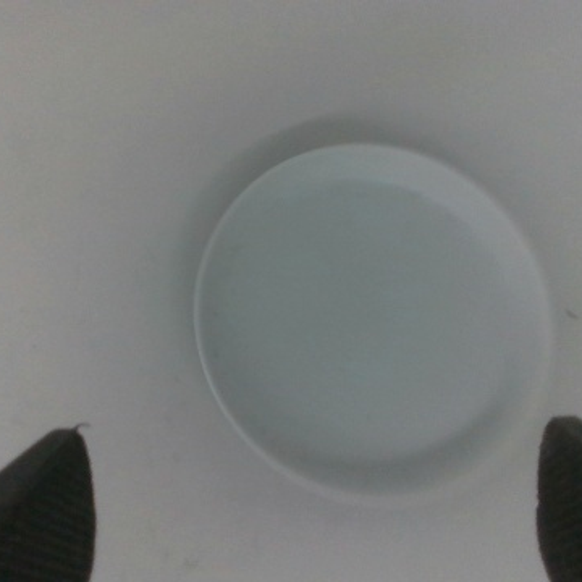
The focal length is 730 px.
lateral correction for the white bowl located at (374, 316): 0.041 m to the right
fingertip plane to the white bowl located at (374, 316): 0.253 m
